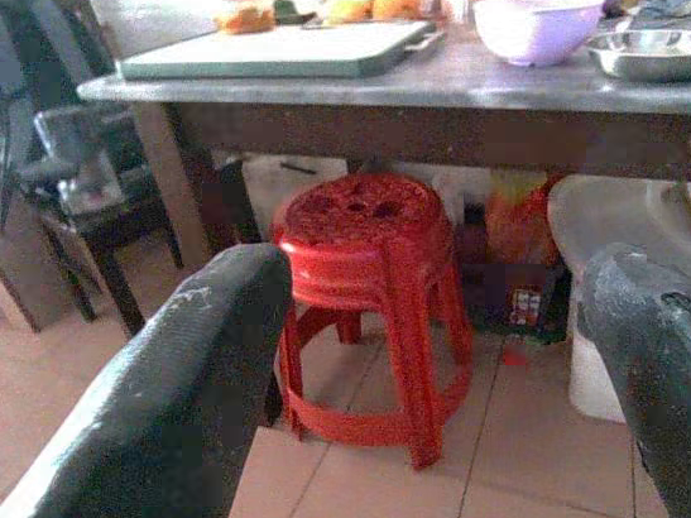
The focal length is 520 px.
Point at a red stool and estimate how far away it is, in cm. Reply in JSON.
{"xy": [365, 282], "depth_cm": 75.5}
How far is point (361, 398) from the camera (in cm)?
109.2
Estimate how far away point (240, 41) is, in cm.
74.5
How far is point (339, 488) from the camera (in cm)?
93.6
